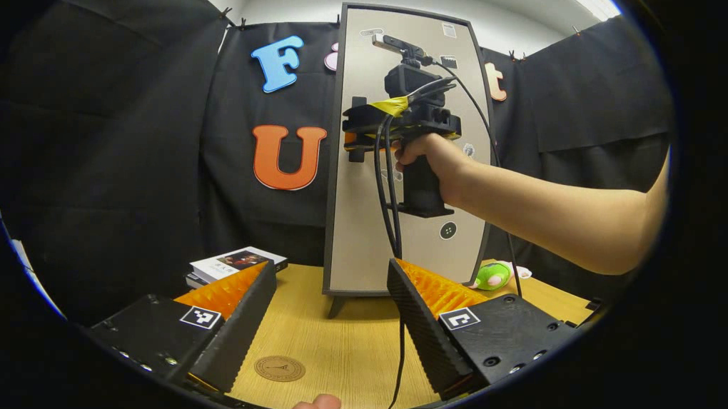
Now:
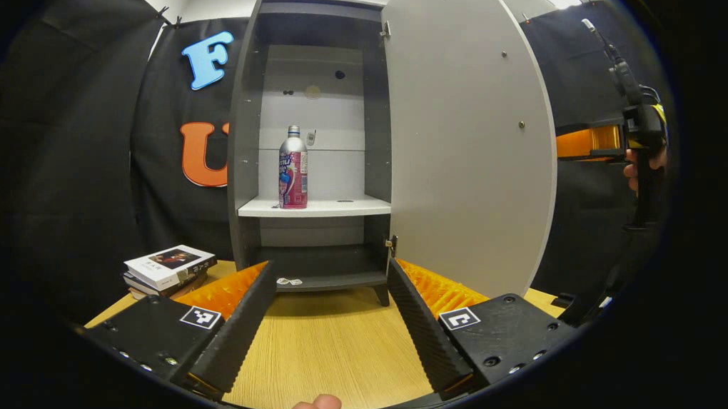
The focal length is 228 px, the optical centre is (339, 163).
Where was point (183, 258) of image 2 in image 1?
[254, 261]
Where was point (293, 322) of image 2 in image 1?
[364, 325]
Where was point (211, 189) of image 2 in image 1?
[283, 192]
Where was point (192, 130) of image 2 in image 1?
[265, 132]
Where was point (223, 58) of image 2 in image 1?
[294, 63]
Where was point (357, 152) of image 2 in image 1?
hidden
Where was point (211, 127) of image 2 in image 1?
[285, 130]
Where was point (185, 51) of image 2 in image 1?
[255, 53]
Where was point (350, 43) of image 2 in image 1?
hidden
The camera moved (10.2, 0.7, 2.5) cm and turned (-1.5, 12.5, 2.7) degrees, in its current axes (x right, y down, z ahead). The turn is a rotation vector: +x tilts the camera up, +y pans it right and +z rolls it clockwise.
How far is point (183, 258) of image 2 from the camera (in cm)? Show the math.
Match in image 1: (254, 261)
Lens distortion: too large to triangulate
Depth by eye ≈ 50.3 cm
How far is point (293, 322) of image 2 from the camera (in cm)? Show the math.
Match in image 1: (364, 325)
Lens distortion: too large to triangulate
Depth by eye ≈ 42.6 cm
